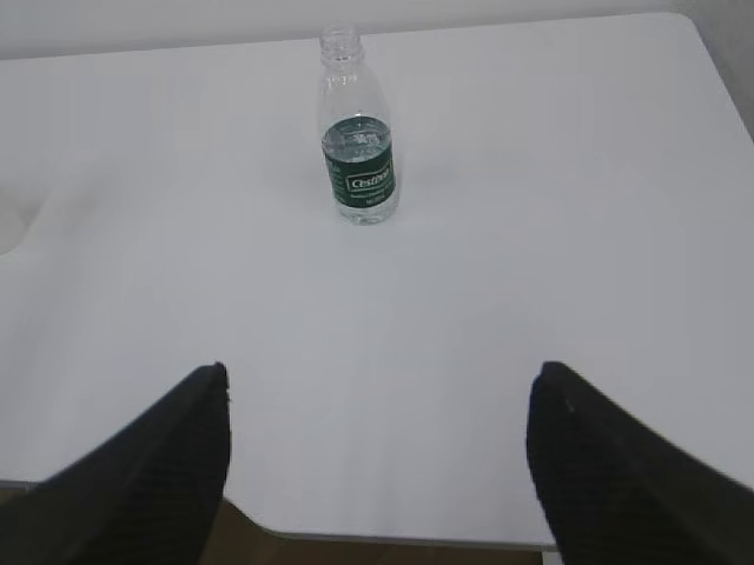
[request] Quick one: fingertip distance to the bottle located at 356,152? Report lengths in centimetres. Digits only.
[reply] 35.8
